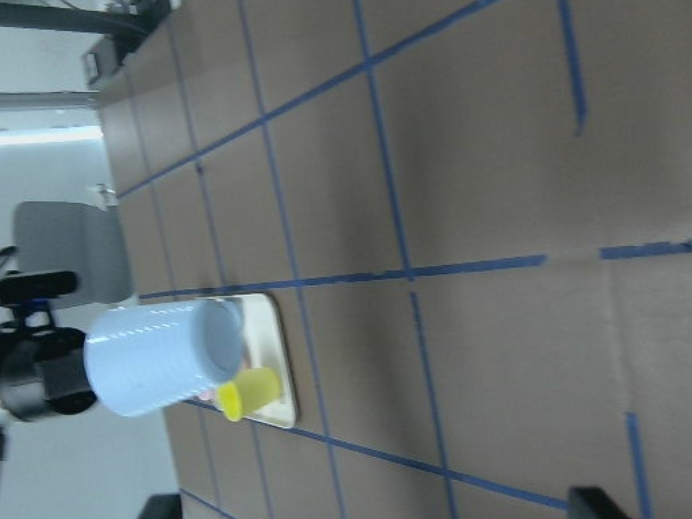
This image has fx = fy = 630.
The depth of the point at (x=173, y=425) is 1443 mm.
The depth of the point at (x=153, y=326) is 473 mm.
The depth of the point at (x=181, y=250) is 1227 mm.
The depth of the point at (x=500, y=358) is 636 mm.
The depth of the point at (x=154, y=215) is 1302 mm.
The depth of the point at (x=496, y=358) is 640 mm.
